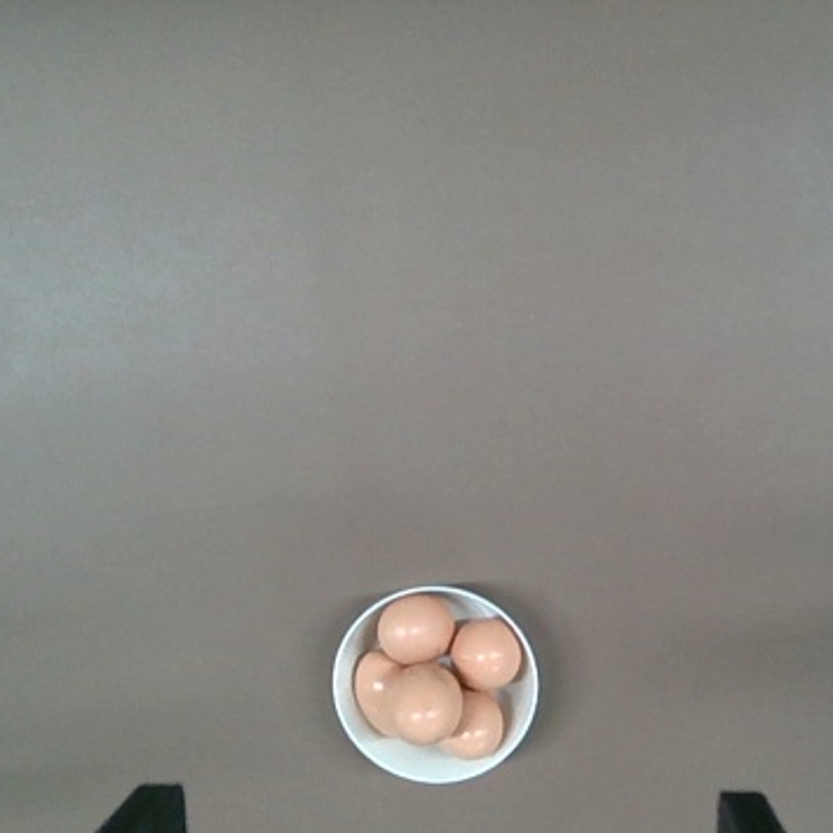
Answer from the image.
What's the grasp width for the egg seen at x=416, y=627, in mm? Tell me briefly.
43 millimetres wide.

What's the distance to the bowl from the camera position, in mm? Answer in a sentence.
I'd say 537 millimetres.

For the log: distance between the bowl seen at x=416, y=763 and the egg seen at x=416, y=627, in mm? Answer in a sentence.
I get 88 millimetres.

